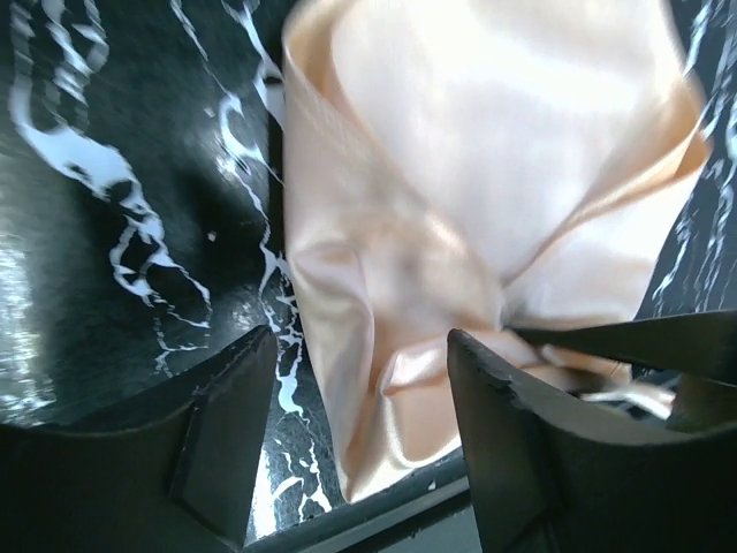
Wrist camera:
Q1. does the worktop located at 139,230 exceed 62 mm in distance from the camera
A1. Yes.

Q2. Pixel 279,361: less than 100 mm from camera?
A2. No.

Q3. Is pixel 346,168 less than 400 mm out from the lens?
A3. Yes.

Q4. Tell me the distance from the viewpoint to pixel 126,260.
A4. Somewhere near 147 mm.

